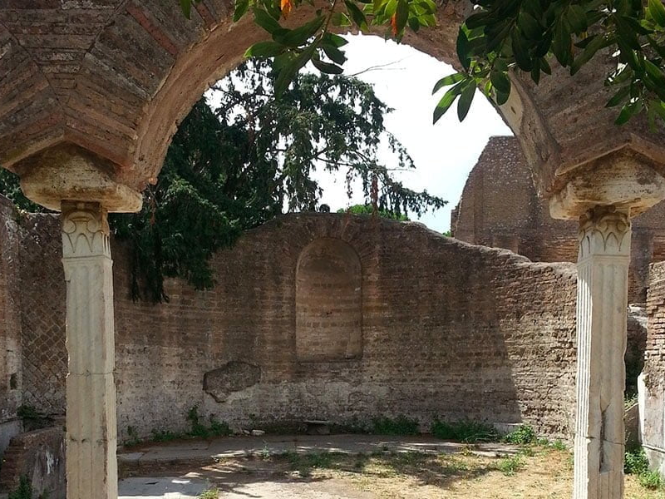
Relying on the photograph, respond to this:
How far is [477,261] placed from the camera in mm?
12997

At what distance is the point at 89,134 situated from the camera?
3692 millimetres

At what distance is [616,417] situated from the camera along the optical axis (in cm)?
384

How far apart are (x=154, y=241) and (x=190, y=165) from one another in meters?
2.30

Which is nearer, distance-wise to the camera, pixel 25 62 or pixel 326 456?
pixel 25 62

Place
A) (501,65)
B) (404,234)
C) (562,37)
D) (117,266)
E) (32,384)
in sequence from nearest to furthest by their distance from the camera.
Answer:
(562,37)
(501,65)
(32,384)
(117,266)
(404,234)

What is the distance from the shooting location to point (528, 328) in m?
12.0

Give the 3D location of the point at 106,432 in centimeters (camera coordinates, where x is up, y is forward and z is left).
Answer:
(-113, 397, 139)

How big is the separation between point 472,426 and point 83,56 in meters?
10.6

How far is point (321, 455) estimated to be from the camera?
411 inches

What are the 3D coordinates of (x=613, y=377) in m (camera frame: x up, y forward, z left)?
(-0.77, 3.86, -1.69)

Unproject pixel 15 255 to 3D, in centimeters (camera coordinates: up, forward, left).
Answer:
(-9, 953, 468)

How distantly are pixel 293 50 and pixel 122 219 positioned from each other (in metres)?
9.63

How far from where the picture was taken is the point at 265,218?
1415cm

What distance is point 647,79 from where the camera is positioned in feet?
7.43

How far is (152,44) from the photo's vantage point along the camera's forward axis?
3.74 m

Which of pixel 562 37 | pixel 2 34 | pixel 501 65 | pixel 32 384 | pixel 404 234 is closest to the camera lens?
pixel 562 37

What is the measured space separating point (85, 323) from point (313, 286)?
1047 centimetres

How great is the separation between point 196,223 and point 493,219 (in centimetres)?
959

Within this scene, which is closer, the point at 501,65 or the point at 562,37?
the point at 562,37

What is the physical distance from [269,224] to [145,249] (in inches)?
120

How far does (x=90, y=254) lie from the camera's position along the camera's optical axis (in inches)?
161

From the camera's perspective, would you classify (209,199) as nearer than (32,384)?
No
